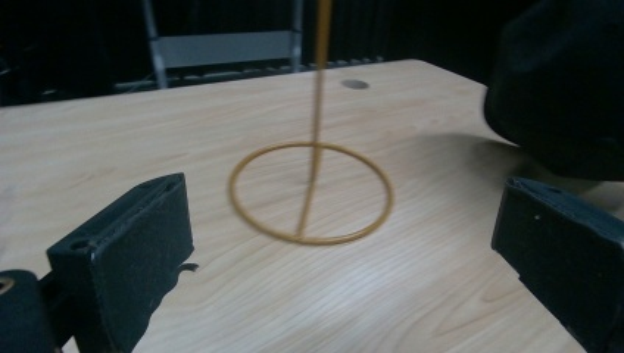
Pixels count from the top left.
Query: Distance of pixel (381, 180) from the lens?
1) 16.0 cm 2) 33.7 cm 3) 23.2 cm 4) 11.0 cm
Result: 2
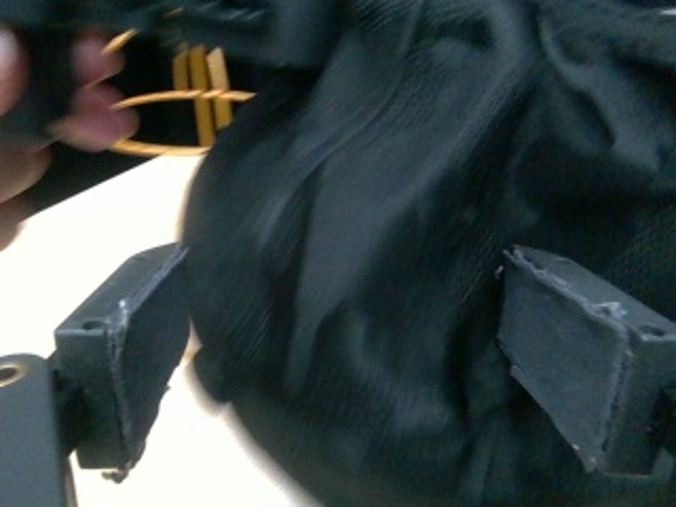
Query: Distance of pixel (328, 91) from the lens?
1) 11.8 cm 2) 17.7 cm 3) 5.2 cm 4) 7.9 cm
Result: 1
